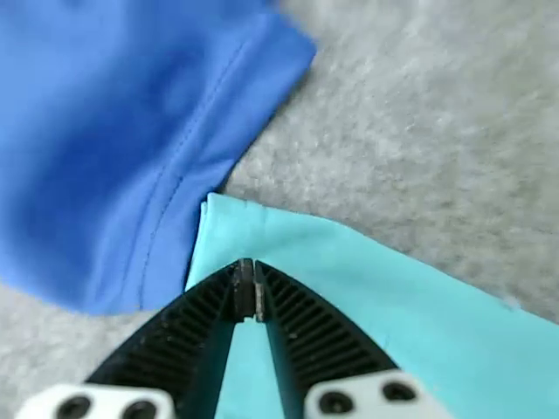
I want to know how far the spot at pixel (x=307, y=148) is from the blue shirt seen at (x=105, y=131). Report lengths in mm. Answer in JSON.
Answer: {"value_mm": 64}
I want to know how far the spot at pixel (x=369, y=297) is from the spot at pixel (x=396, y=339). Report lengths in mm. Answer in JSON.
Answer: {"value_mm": 20}
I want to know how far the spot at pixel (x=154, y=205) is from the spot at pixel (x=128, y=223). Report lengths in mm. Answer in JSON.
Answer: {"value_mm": 10}
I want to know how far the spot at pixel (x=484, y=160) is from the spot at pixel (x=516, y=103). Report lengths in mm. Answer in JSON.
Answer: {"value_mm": 21}
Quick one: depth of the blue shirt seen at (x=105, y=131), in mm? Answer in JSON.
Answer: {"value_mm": 111}
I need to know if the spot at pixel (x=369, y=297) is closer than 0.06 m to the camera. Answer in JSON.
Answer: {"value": false}
